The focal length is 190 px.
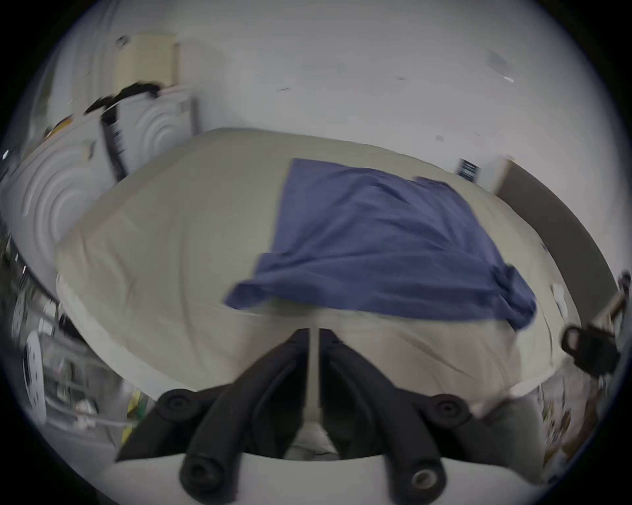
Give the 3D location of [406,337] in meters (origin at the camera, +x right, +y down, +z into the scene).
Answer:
(0.110, 0.103, 0.197)

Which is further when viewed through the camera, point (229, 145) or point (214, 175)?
point (229, 145)

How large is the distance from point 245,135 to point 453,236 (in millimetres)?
937

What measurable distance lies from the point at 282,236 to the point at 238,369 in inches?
7.78

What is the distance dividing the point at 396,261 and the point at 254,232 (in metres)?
0.226

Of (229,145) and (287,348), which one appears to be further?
(229,145)

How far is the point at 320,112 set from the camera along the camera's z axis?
880 millimetres

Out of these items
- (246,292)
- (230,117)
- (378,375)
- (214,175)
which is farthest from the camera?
(230,117)

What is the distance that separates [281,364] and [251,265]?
0.190 meters

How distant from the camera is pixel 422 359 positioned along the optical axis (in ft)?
0.585

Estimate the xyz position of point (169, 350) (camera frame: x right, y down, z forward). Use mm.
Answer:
(-164, 108, 146)

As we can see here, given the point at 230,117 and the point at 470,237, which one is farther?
the point at 230,117

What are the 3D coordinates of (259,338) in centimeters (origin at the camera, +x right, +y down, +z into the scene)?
(-6.1, 9.1, 18.0)

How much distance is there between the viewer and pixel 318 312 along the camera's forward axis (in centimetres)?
21.1

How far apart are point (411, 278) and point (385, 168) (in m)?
0.514

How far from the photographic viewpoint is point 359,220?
33.1cm

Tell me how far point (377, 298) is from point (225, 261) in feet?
0.689

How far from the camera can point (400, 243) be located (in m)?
0.301

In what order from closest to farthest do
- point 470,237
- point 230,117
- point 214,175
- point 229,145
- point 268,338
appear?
point 268,338
point 470,237
point 214,175
point 229,145
point 230,117

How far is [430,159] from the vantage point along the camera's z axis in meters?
0.962

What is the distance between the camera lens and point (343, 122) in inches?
35.77

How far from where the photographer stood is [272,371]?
0.220 ft

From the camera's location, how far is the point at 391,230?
0.324m
